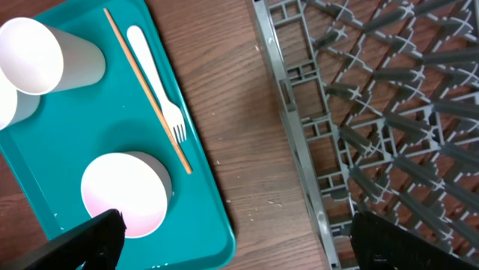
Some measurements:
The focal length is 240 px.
To aim the arm at the cup near (x=52, y=62), jog it 8 in to the left and 1 in up.
The cup near (x=52, y=62) lies ahead of the gripper tips, along the gripper axis, by 7 in.
The approach-axis offset between the TCP and the teal tray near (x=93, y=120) is 10 in.
Centering the tool tip on the teal tray calls for a sideways translation of 8 in to the left.
